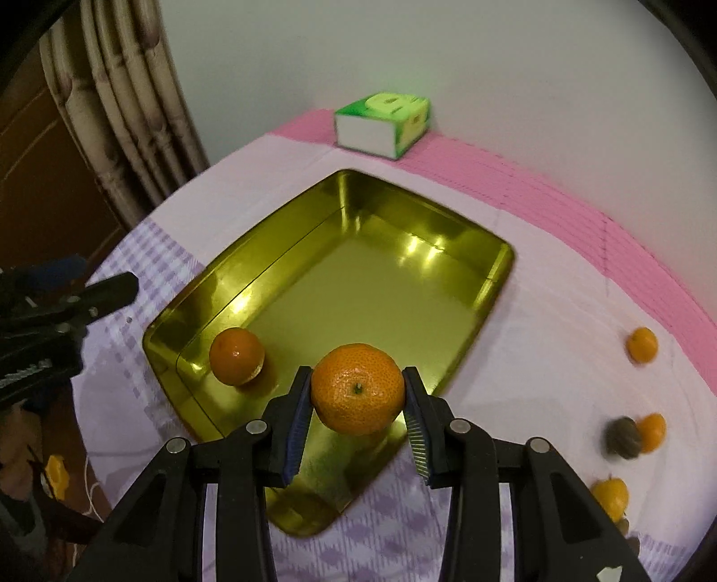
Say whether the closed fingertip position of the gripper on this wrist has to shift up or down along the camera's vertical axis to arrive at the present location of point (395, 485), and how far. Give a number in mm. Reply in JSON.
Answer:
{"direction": "down", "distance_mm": 78}

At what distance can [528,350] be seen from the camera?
0.188 meters

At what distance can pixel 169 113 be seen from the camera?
63.9 cm

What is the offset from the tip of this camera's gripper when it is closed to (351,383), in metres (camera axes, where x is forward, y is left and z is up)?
(-0.028, 0.003, 0.007)

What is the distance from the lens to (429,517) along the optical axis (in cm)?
13.3

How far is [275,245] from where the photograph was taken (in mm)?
227

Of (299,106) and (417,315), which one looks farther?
(299,106)

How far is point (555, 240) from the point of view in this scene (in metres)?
0.249

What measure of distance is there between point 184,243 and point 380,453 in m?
0.291

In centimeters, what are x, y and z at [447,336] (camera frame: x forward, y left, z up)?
(19.9, -6.9, -2.4)

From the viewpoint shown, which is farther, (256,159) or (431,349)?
(256,159)

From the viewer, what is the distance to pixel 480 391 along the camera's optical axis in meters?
0.176

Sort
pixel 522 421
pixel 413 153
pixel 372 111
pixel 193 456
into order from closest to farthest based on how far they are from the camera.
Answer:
pixel 193 456
pixel 522 421
pixel 372 111
pixel 413 153

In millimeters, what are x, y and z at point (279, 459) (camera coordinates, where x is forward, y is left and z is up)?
(67, 21, -43)

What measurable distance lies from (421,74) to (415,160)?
0.164 m

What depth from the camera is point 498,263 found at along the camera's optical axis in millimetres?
206

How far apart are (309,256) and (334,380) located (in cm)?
16.0

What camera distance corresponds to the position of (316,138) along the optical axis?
38.1 cm

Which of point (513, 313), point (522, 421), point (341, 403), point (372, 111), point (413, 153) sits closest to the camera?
point (341, 403)

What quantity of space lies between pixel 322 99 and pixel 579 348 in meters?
0.585

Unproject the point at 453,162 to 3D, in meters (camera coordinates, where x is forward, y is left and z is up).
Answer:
(0.332, -0.135, 0.198)

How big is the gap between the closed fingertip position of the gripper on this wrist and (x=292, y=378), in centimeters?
7.6

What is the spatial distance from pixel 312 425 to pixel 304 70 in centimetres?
59.9

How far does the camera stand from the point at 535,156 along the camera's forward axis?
11.87 inches

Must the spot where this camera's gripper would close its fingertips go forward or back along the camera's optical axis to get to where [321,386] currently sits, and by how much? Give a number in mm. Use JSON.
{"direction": "back", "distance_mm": 25}

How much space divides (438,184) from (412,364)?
0.227 m

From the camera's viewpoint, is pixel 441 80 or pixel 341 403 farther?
pixel 441 80
